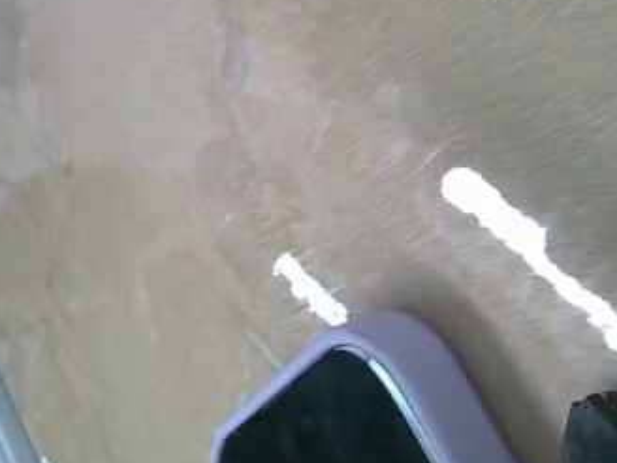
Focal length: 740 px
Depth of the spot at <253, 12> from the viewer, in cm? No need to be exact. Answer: Roughly 14 centimeters
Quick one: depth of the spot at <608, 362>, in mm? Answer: Roughly 97 millimeters
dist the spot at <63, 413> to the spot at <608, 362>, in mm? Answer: Roughly 233 millimeters
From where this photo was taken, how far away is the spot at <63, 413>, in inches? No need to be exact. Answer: Roughly 11 inches
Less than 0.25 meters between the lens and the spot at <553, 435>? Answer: Yep
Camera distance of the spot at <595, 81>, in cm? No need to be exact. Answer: Roughly 9 centimeters
